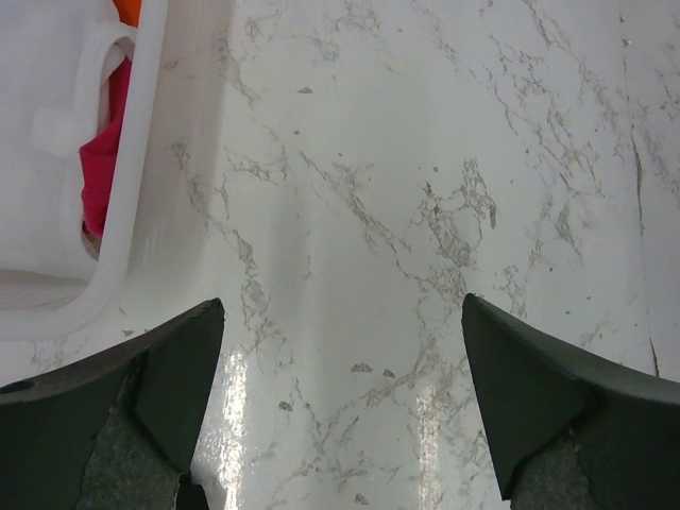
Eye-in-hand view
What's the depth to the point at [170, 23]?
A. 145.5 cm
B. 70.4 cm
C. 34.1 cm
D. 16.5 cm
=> C
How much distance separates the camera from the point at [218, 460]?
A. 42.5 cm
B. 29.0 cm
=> B
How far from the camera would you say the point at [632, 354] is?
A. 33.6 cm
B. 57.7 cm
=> A
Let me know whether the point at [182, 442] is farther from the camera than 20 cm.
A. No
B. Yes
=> A
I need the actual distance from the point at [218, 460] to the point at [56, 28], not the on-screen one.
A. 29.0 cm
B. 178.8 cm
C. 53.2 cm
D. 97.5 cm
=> A
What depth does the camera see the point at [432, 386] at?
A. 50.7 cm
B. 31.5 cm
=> B
